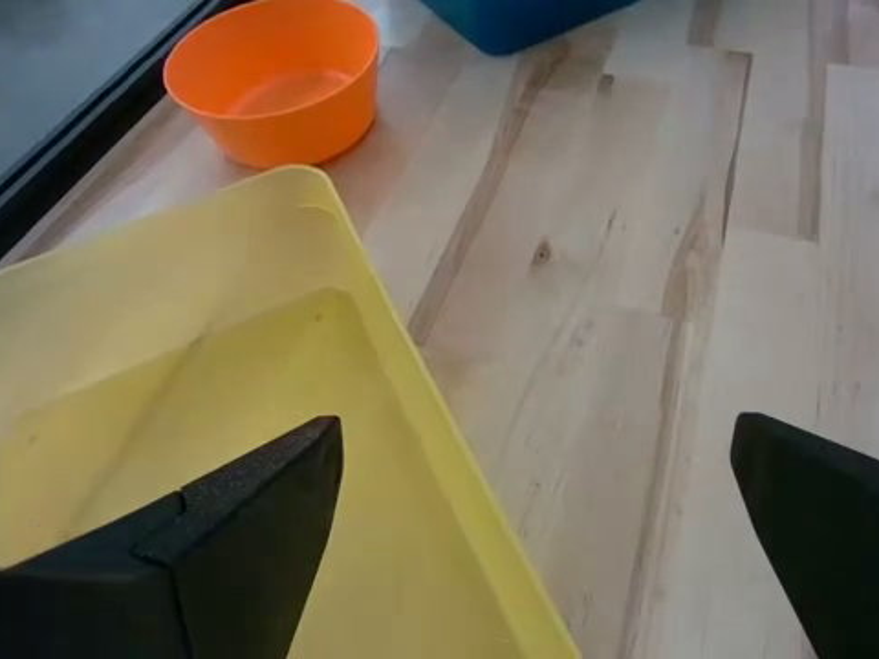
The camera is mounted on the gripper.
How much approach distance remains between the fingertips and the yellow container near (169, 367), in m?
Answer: 0.153m
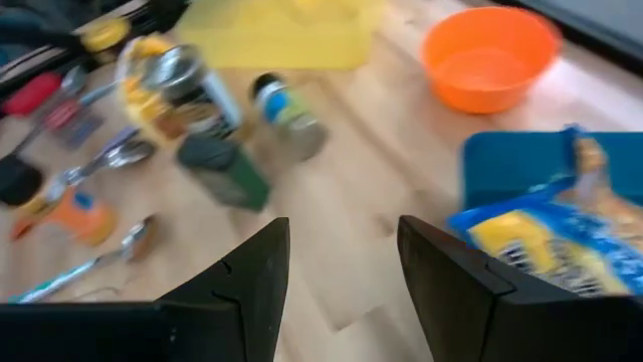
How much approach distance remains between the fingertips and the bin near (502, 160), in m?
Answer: 0.137m
